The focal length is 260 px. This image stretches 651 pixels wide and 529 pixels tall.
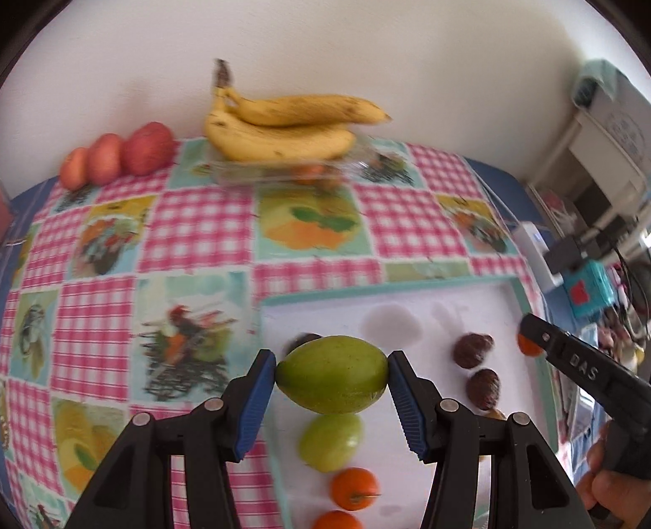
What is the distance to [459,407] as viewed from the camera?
67mm

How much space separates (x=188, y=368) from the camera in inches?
6.83

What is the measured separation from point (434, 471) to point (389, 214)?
26.9 centimetres

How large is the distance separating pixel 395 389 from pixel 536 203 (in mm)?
617

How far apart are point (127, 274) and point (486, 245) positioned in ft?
1.374

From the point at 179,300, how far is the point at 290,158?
169 millimetres

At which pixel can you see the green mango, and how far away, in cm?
(331, 375), 9.7 cm

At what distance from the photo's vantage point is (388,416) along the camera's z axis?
17.5 cm

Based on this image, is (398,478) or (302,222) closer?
(398,478)

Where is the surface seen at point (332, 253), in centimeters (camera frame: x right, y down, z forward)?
(0.7, -1.0, 24.3)

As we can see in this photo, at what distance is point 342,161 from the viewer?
24.9 centimetres

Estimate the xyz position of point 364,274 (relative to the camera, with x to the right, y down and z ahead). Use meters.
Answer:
(0.036, 0.009, 0.237)

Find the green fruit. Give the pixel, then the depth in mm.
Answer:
(329,440), 132 mm

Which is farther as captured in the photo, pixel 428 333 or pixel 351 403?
pixel 428 333

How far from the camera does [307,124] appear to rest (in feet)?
0.869

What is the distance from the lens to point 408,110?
0.353 metres

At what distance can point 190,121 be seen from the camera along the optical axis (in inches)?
12.23

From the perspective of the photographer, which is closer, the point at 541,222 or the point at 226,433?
the point at 226,433

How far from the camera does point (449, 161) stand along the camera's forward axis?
1.296 feet
